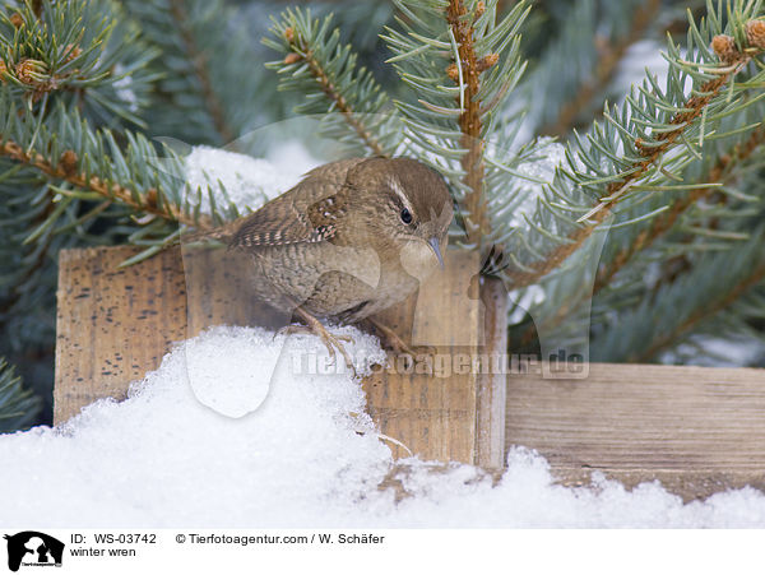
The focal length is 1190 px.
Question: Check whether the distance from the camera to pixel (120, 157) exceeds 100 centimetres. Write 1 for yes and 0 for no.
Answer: 0

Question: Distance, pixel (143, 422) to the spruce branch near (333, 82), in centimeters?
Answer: 13.3 centimetres

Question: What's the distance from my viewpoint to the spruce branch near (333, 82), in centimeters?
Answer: 41.2 centimetres

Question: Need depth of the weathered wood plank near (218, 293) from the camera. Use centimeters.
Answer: 42.9 centimetres

